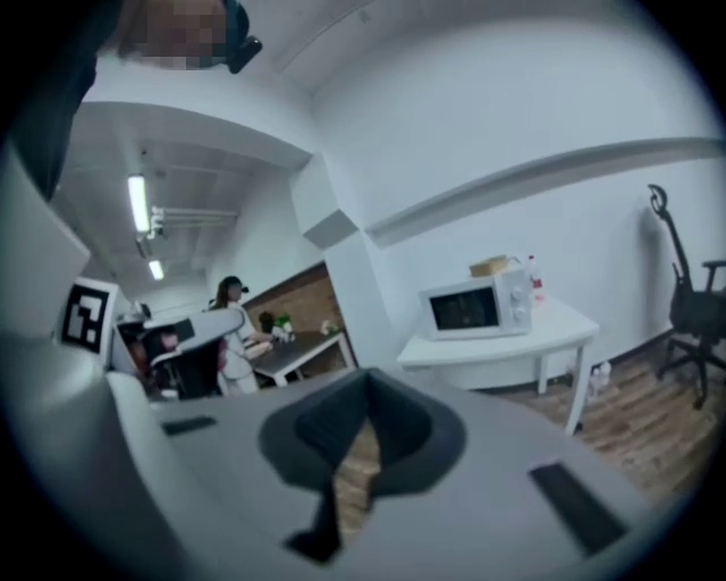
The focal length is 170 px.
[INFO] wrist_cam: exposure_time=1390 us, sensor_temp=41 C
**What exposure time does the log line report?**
1390 us

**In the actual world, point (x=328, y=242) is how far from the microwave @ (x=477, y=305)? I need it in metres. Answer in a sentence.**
My estimate is 1.106 meters.

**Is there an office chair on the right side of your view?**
Yes, there is.

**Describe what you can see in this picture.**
A fisheye view past your gripper shows a white-walled room with a microwave on a white table, a black office chair, a wood-look floor, and a person standing by another table in the background.

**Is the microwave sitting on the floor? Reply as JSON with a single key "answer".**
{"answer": "no"}

